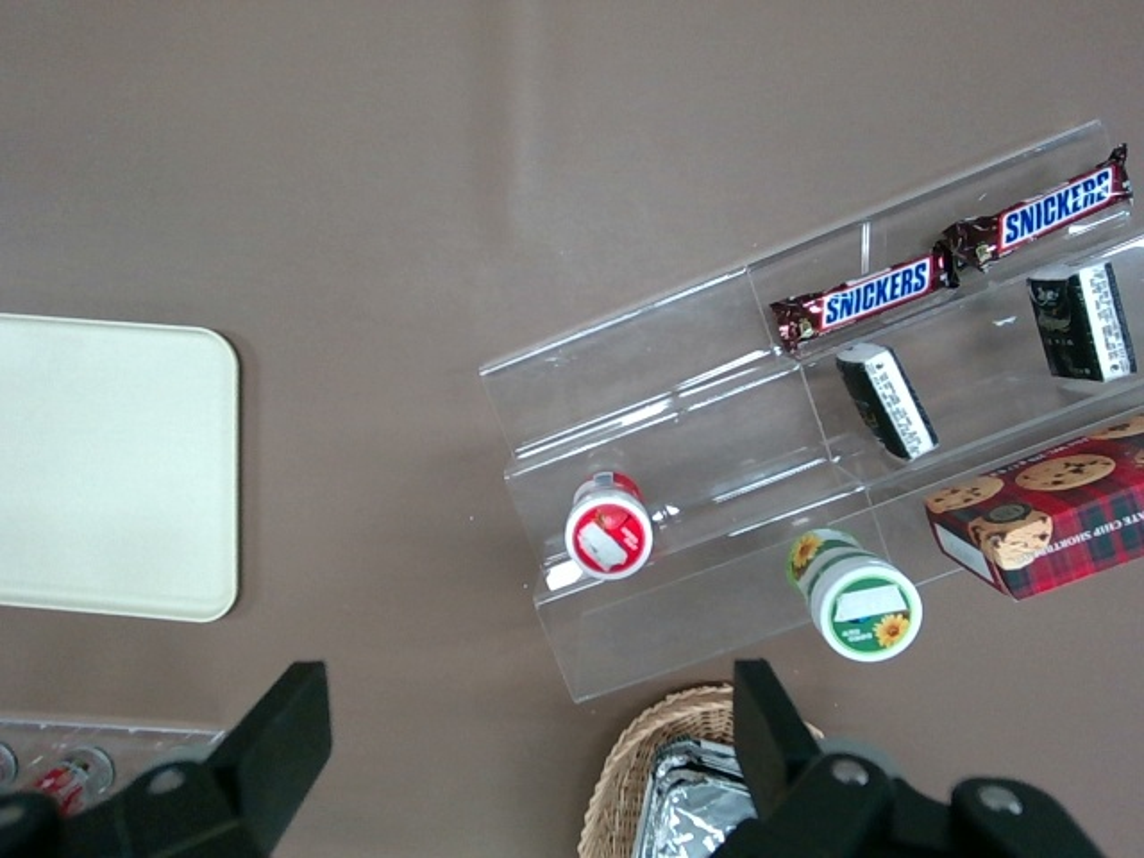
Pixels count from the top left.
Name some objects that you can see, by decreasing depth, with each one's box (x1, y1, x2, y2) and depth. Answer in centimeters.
- wicker basket: [577, 685, 733, 858]; 59.1 cm
- clear plastic tray: [481, 122, 1144, 701]; 56.7 cm
- silver foil package: [633, 738, 754, 858]; 53.3 cm
- chocolate bar: [770, 241, 956, 352]; 48.1 cm
- chocolate bar: [837, 343, 938, 459]; 42.6 cm
- white red-lidded bottle: [565, 472, 652, 581]; 39.0 cm
- white sunflower-label container: [786, 529, 922, 663]; 34.3 cm

